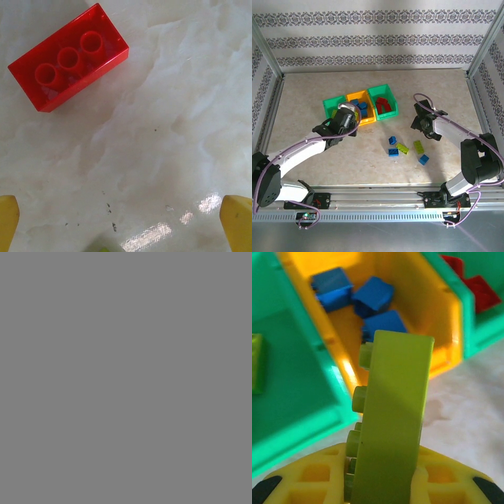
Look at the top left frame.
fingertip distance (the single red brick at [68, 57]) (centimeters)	8.7
